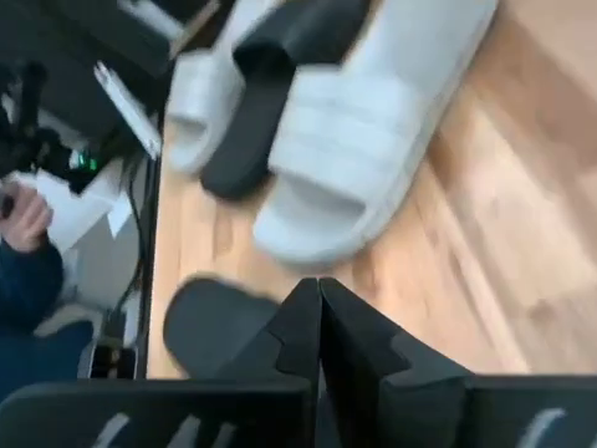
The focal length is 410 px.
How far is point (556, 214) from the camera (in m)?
0.193
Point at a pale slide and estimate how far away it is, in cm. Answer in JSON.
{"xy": [366, 107], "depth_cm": 23.2}
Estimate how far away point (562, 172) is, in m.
0.198
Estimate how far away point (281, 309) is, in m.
0.084
